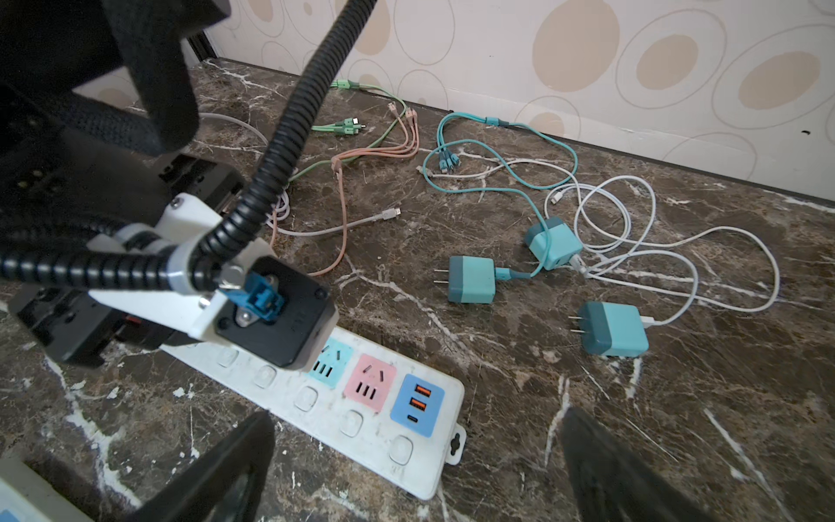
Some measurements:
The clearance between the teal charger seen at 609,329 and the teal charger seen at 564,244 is 5.0 cm.
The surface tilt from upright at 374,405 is 89°.
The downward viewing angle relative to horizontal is 56°.
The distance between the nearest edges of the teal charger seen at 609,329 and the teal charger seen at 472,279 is 7.9 cm.
